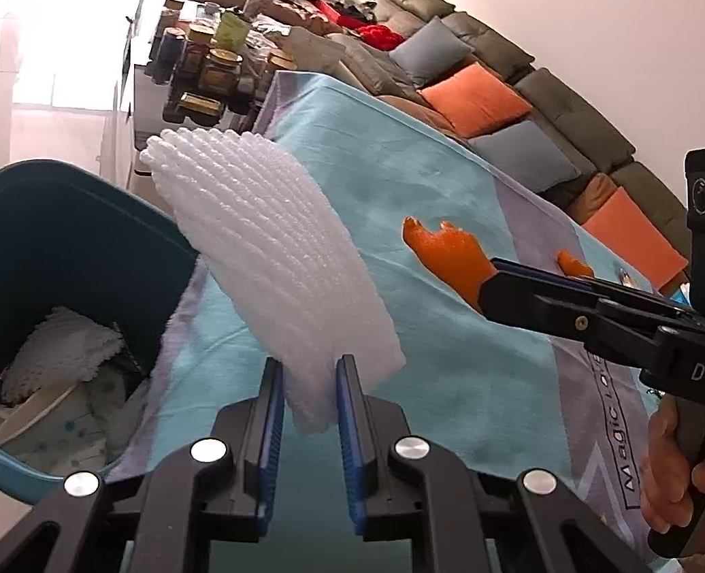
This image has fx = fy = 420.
Find the teal-cloth table. Give the pixel, then the depth in metres.
(x=439, y=368), 0.21 meters
In this picture, how far from the camera is point (x=401, y=325)? In metres, please. No need to be exact.
0.21 meters
closer to camera: point (x=656, y=234) or point (x=632, y=103)?
Point (x=656, y=234)
